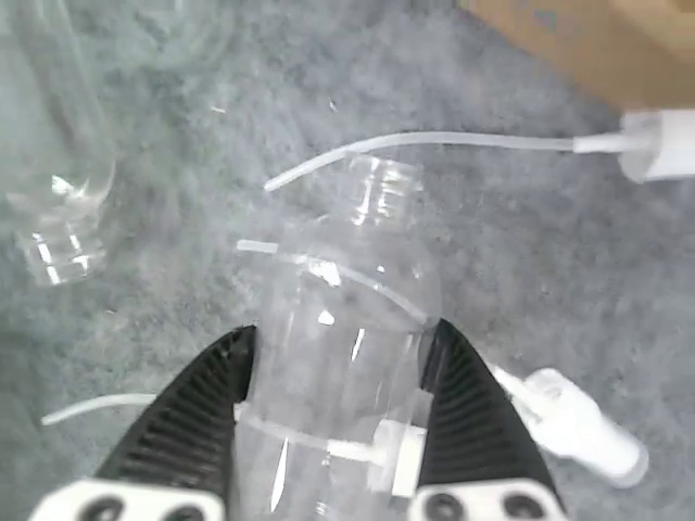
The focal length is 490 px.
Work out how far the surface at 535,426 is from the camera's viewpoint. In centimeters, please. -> Around 16.2 cm.
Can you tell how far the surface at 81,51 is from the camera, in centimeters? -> Around 14.5 cm.
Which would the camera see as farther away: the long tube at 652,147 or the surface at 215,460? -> The long tube at 652,147.
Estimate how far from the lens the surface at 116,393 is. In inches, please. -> Around 6.6 in.
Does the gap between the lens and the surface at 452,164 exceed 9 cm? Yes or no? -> Yes.
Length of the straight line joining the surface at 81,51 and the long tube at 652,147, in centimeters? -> Around 16.9 cm.
